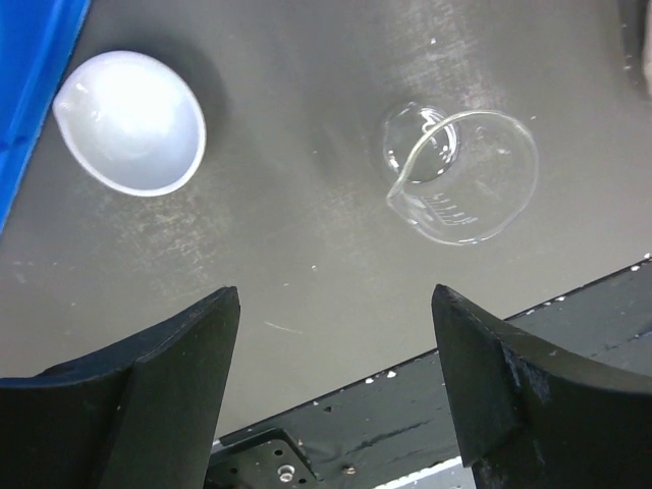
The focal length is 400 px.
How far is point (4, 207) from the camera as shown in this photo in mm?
215

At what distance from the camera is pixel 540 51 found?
0.21 m

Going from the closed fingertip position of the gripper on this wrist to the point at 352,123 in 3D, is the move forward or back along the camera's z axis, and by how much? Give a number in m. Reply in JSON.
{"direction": "forward", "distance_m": 0.067}

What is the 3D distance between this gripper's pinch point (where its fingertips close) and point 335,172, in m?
0.10

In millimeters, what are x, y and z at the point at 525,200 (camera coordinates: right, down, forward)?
(120, -28, 246)

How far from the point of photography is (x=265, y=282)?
9.98 inches

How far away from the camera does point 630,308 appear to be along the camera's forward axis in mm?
287

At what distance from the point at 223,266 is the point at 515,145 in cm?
18.8

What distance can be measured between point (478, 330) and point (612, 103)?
204 millimetres

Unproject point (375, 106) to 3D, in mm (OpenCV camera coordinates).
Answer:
(24, -74, 213)

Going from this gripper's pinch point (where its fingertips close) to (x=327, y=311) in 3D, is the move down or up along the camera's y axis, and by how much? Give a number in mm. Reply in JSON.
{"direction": "down", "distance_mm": 25}

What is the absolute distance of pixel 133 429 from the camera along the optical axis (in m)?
0.07

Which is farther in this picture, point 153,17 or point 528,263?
point 528,263

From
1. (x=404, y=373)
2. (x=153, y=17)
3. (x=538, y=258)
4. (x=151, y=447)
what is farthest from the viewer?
(x=404, y=373)

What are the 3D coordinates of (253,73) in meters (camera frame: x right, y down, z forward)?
(-0.040, -0.087, 0.201)

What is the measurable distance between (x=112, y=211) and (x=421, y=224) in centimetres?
18.1

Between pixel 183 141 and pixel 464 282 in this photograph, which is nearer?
pixel 183 141

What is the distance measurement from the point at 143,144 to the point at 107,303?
0.370 feet

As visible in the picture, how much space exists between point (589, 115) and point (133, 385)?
10.24 inches

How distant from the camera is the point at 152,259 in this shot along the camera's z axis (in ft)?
0.78

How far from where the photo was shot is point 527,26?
0.666 feet

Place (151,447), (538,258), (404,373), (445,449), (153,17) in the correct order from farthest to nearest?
(445,449), (404,373), (538,258), (153,17), (151,447)

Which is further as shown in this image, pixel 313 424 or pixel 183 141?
pixel 313 424

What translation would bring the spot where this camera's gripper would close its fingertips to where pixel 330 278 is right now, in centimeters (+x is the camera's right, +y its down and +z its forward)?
(-0.1, 0.2, 10.7)

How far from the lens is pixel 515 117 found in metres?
0.22

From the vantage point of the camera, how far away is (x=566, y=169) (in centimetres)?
23.9

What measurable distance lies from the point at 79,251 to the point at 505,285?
0.27 meters
